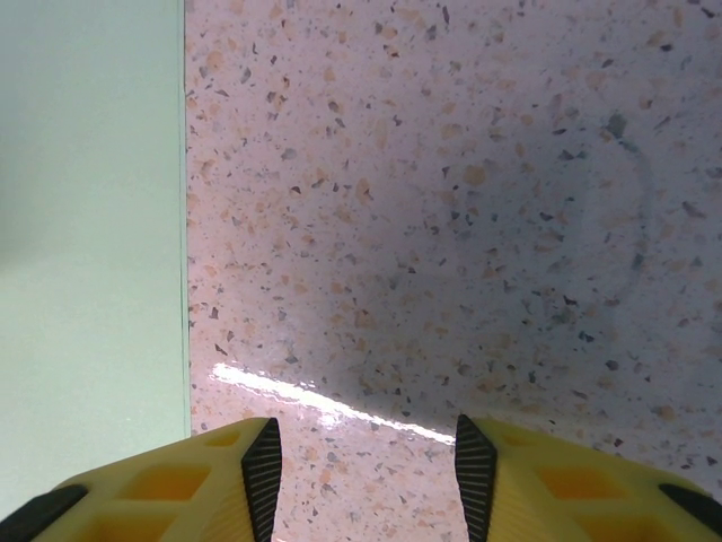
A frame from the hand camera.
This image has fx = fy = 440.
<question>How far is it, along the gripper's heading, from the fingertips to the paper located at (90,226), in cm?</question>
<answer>about 4.8 cm</answer>
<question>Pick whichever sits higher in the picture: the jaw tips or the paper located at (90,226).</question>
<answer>the paper located at (90,226)</answer>
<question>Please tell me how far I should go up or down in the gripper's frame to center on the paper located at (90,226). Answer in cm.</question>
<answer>up by 3.0 cm</answer>
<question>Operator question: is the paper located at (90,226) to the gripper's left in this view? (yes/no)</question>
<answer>yes</answer>
